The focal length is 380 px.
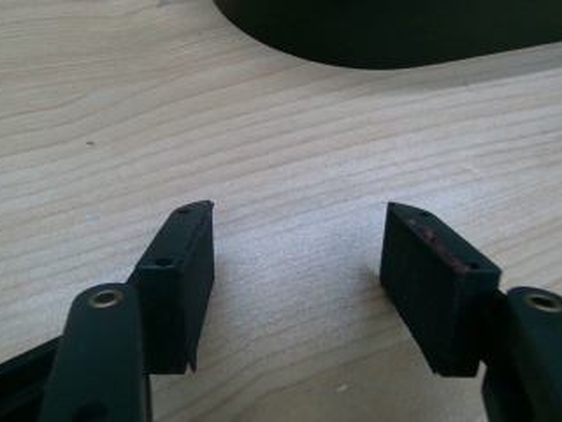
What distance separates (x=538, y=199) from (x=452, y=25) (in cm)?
7.1

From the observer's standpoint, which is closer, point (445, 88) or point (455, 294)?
point (455, 294)

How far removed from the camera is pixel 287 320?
0.336 feet

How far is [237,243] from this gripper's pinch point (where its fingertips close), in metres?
0.02

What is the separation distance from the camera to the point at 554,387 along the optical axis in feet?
0.16

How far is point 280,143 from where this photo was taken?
0.13 metres

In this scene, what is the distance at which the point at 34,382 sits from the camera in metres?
0.06

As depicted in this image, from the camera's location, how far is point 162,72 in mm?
150

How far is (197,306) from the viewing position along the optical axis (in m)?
0.08

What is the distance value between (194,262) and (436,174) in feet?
0.30

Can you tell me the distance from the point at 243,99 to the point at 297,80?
24 millimetres

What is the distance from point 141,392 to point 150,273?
0.95 inches

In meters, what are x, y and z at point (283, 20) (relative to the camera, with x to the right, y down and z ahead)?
(0.001, -0.074, 0.148)

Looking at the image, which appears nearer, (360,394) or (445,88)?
(360,394)

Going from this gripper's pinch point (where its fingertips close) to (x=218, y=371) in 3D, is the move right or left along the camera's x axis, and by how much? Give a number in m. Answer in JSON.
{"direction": "left", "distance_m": 0.020}

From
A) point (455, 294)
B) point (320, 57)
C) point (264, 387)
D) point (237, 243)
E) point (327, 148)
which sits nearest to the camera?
point (455, 294)

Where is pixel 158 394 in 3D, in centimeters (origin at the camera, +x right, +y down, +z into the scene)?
(-3.0, 4.5, 9.1)

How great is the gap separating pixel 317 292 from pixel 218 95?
0.276ft

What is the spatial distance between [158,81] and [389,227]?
0.353 feet

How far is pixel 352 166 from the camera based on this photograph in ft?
0.43

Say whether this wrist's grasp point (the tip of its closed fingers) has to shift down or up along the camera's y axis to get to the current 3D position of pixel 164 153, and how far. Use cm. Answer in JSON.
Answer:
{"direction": "up", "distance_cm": 2.7}

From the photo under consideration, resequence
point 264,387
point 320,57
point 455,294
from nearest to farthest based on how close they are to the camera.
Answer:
point 455,294, point 264,387, point 320,57

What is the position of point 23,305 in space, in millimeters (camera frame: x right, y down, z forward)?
(-71, 26, 100)

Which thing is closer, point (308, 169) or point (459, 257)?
point (459, 257)

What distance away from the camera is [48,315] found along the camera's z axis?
9.9cm

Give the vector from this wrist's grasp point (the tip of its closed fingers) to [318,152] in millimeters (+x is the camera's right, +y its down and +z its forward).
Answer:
(9, -28, 19)

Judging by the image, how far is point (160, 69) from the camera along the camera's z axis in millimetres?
151
